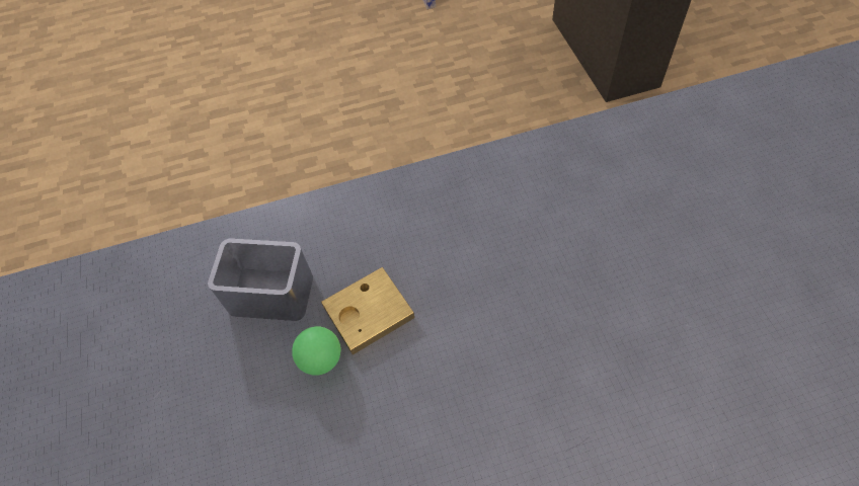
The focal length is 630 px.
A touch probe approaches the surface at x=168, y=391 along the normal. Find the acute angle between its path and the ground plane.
90 deg
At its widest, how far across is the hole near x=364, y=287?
12 mm
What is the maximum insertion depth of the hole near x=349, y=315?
10 mm
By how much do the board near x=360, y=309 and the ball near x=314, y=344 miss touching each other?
8 mm
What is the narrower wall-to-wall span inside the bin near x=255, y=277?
61 mm
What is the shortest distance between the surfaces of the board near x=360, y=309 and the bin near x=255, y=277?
22 mm
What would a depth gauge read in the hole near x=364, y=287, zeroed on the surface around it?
13 mm
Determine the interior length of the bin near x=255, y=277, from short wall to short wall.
91 mm
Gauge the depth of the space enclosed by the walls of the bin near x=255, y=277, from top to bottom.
66 mm
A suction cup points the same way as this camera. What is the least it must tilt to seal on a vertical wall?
58 deg
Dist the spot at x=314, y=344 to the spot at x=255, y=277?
162 mm
